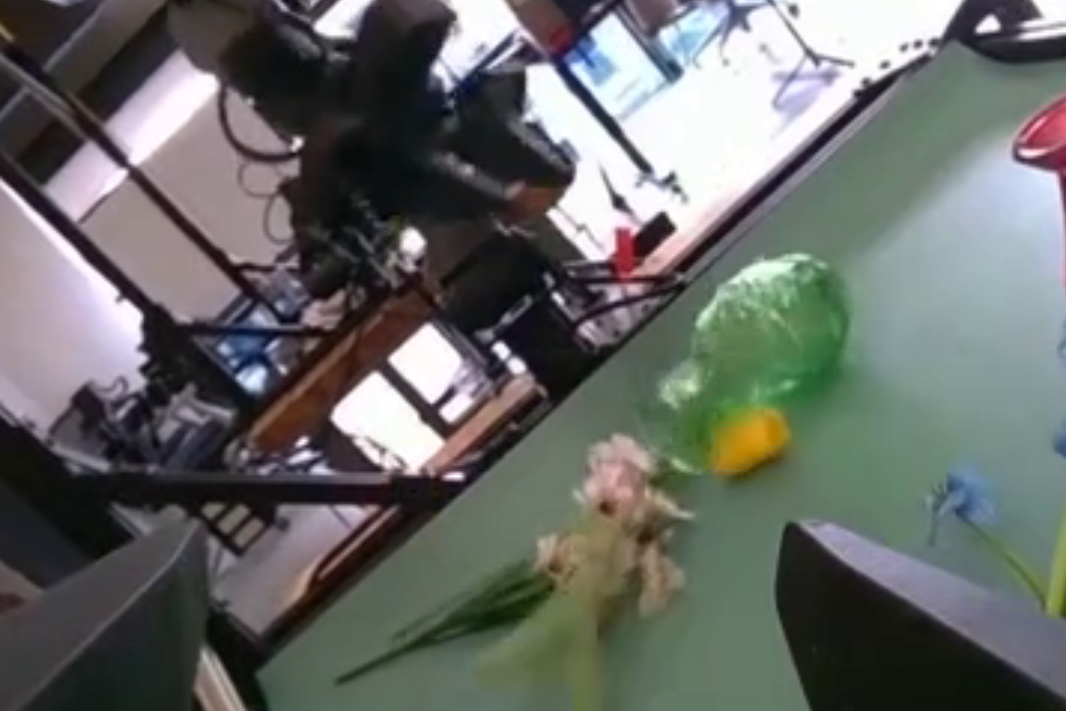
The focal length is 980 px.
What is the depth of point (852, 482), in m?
0.46
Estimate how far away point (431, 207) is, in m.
0.58
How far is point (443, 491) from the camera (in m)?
0.79
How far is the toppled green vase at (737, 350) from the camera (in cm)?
54.4
